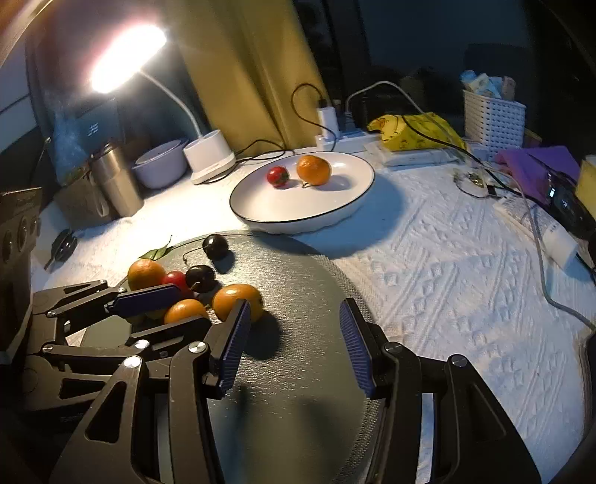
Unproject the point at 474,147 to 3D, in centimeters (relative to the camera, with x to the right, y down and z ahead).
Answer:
(27.6, -14.9, 25.1)

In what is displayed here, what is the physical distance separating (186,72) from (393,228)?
1.636 ft

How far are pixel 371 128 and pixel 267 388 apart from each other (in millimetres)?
388

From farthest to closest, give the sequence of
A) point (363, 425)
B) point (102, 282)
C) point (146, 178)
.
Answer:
point (146, 178)
point (102, 282)
point (363, 425)

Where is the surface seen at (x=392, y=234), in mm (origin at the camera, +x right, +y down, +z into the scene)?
(93, -9, 205)

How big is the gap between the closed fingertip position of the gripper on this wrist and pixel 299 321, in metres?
0.035

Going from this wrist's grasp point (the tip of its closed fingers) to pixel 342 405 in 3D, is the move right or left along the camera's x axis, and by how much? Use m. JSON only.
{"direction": "right", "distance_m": 0.026}

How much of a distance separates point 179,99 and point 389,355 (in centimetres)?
49.2

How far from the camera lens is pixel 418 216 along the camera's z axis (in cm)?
21.6

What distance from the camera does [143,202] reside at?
16.44 inches

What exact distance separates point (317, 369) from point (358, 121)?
0.417 m

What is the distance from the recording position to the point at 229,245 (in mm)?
242

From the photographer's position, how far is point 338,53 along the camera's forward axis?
341 mm

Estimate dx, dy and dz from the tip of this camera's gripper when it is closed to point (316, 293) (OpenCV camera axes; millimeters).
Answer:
(15, 2, 45)

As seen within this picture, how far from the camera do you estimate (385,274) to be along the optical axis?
17.4 centimetres

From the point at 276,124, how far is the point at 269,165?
0.543 ft

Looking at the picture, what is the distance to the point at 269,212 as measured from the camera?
0.273 meters

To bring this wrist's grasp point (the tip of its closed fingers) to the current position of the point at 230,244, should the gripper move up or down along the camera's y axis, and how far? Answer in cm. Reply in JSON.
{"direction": "up", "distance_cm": 3.6}

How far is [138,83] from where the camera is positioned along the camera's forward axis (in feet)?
1.225

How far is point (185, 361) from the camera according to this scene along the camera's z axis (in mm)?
64

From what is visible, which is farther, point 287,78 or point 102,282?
point 287,78

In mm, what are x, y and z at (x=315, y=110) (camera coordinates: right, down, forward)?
(38, -252, 381)

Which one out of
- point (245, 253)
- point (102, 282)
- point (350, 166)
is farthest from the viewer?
point (350, 166)

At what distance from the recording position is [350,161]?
0.957 ft

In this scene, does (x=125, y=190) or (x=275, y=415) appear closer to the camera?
(x=275, y=415)

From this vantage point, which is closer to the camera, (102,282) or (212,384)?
(212,384)

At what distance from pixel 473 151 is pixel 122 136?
29.26 inches
